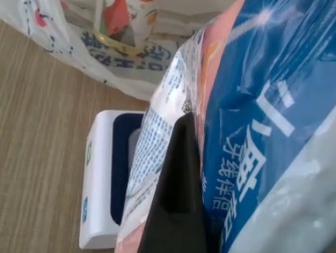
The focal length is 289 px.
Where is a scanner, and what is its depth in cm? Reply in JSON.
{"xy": [103, 191], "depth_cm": 18.8}
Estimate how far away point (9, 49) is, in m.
0.279
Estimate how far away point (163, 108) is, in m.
0.138
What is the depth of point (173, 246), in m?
0.067
